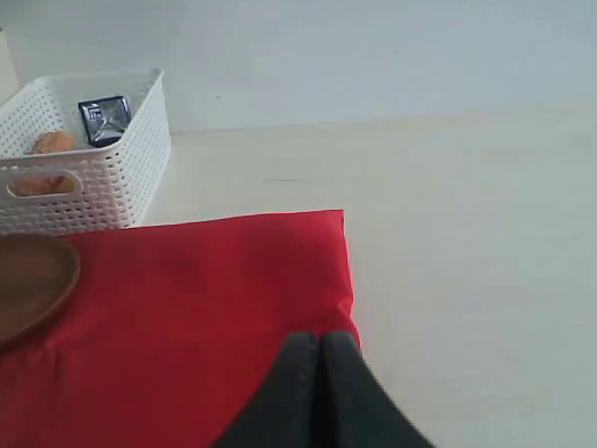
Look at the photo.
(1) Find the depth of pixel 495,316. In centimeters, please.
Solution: Roughly 38.2 centimeters
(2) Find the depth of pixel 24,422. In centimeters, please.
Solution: Roughly 33.4 centimeters
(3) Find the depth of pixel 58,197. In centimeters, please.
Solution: Roughly 48.2 centimeters
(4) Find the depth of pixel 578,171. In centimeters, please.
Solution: Roughly 53.5 centimeters
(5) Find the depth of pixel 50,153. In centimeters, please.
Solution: Roughly 45.7 centimeters
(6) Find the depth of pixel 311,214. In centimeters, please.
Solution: Roughly 46.7 centimeters
